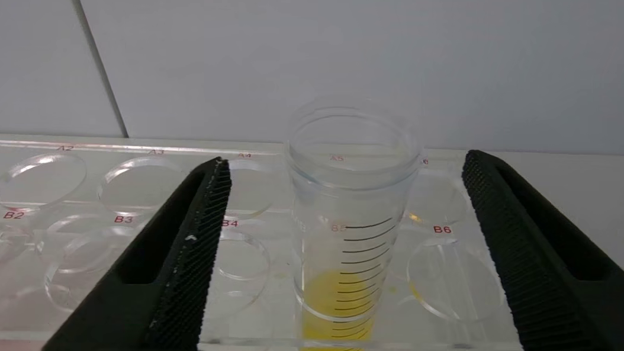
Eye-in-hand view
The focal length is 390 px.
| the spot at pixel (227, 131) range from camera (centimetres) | 27.5 |
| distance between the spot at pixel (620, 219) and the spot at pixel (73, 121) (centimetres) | 37.0 |
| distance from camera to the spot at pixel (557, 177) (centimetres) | 26.6 |
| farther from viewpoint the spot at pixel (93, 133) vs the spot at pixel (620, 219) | spot at pixel (93, 133) |
